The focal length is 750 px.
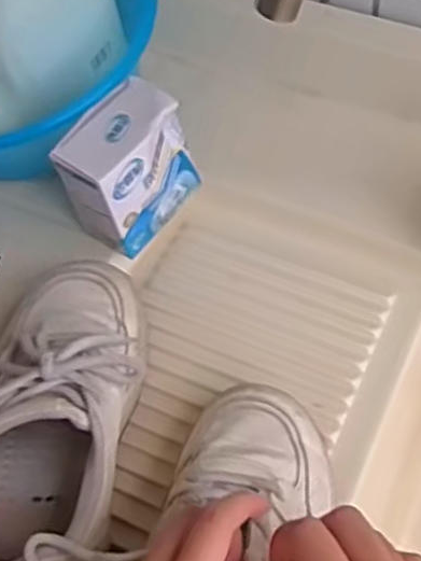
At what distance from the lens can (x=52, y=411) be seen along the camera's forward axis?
1.388ft

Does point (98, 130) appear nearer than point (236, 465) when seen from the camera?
No

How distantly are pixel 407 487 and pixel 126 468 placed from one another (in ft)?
0.899

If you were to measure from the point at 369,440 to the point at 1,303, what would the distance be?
0.298 meters

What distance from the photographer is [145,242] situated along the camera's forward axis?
1.978 feet

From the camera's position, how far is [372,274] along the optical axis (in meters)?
0.687

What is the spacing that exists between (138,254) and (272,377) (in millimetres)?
146

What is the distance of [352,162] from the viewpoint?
685 millimetres

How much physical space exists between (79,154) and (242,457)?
0.239 metres

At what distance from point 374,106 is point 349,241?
126 millimetres

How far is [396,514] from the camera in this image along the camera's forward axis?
645 millimetres

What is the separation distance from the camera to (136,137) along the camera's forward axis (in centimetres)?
53.7

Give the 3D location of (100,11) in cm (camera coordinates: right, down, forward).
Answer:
(-8.7, -21.6, 60.2)

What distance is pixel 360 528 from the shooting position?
35.7 cm

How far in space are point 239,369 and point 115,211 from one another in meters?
0.148

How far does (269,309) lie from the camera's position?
0.595 m

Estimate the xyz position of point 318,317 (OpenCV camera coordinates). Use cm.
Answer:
(8.5, 2.8, 58.7)

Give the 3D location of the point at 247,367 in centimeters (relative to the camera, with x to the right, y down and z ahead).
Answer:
(2.8, 6.5, 56.5)

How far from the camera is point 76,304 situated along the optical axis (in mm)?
523
